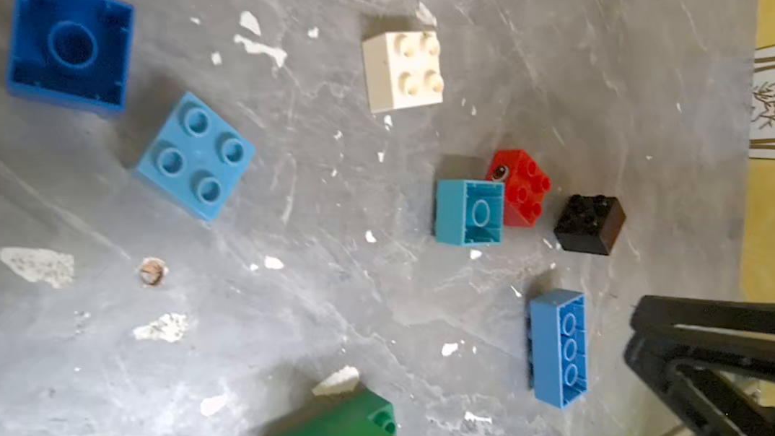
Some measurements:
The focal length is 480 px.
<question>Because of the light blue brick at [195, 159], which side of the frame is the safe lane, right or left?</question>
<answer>Right</answer>
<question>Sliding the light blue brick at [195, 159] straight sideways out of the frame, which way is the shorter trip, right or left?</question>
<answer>Left</answer>
